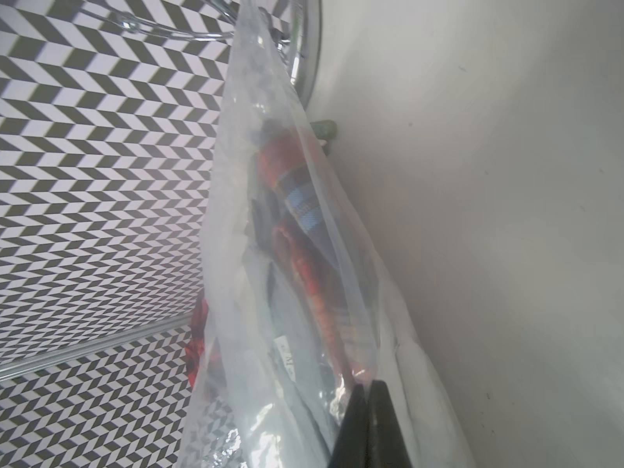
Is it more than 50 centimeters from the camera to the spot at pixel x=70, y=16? no
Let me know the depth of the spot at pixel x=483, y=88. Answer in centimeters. 12.1 centimeters
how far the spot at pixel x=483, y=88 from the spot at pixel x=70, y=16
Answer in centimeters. 40.7 centimeters
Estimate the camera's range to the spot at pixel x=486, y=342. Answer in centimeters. 13.6 centimeters
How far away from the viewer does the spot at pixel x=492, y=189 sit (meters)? 0.124 meters
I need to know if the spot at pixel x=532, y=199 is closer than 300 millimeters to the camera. yes
